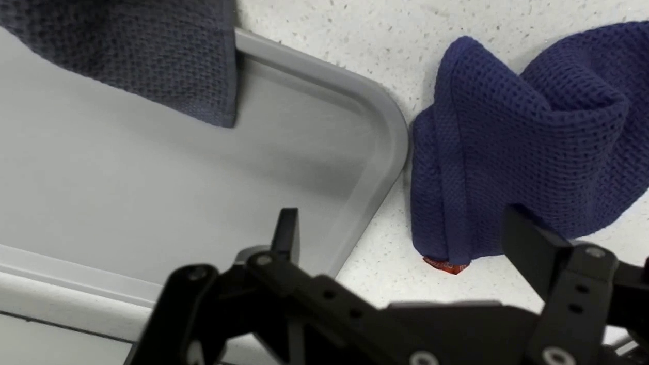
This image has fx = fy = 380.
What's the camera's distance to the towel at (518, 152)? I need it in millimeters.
207 mm
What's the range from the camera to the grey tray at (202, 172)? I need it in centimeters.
29.8 cm
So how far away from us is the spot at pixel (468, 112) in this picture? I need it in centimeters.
21.9 cm
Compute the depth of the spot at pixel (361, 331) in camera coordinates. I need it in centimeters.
7.7 cm
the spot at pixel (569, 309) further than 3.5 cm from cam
yes
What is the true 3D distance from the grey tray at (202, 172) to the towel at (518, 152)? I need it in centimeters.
22.3 cm
